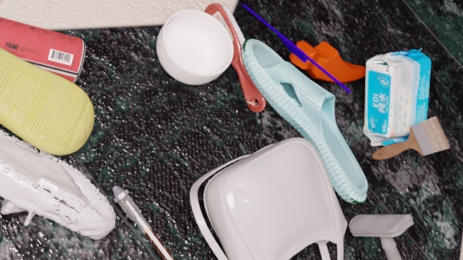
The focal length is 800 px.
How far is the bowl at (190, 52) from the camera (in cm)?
109.1
